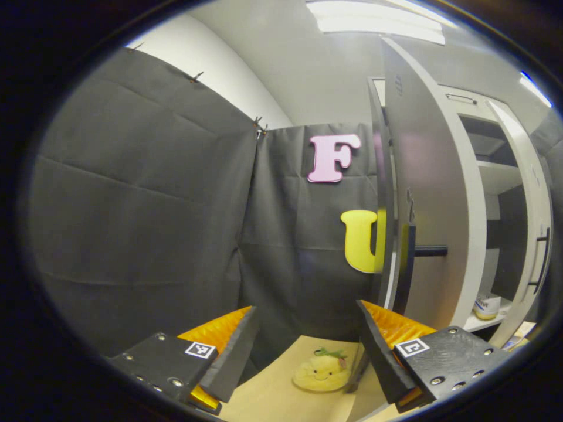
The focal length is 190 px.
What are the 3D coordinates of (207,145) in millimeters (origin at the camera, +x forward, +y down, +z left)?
(864, -378, 391)

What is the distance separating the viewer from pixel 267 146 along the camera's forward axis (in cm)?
121.7

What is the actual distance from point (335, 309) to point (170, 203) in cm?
98.9

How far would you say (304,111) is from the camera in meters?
2.611

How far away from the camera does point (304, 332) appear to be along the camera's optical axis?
35.05 inches

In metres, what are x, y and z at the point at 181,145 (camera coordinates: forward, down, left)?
(0.719, -0.336, 0.463)

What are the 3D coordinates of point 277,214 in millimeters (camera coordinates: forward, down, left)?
(1062, 21, 22)

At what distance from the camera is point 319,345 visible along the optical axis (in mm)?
764

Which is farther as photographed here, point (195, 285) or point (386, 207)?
point (195, 285)

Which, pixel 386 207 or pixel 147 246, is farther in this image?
pixel 147 246

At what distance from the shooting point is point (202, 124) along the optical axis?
0.810m

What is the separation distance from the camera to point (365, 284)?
804 mm

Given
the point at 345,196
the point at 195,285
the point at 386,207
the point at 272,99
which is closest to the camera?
the point at 386,207

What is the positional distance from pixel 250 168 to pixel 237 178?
0.161m

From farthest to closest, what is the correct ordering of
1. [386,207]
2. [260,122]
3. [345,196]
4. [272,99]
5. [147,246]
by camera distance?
[272,99], [260,122], [345,196], [147,246], [386,207]

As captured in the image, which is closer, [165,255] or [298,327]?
[165,255]

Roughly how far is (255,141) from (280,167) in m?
0.343

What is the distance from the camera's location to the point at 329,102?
2278mm

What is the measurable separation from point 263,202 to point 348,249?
0.571 meters

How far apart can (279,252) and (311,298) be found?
1.109 feet

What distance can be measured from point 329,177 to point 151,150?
0.915 metres

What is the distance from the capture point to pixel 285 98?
2.360 m

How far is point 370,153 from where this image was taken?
96.4 cm
